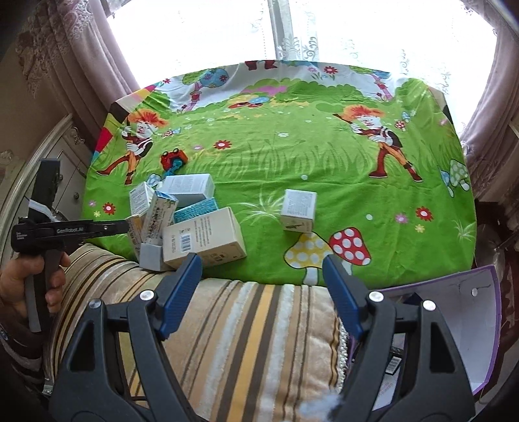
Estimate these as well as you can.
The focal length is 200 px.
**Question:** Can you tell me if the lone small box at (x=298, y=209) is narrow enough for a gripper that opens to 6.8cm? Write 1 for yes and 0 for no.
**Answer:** 1

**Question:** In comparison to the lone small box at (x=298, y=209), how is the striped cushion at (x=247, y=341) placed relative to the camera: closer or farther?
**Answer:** closer

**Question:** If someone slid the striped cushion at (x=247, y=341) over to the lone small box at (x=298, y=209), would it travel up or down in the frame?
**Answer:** up

